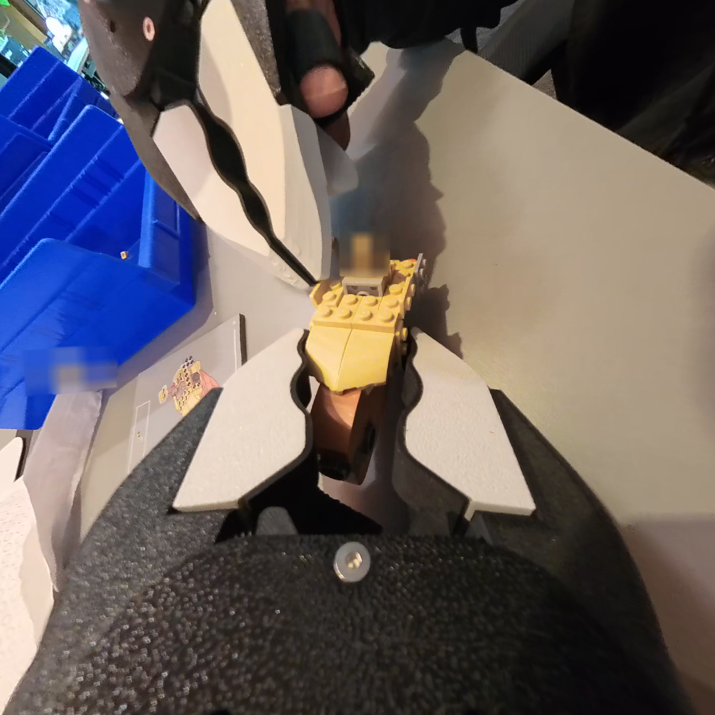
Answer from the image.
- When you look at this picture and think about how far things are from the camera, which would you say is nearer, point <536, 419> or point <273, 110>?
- Point <273, 110>
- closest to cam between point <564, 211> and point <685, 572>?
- Point <685, 572>
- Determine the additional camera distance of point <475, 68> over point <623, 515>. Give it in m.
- 0.103 meters
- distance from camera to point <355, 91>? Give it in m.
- 0.127 meters
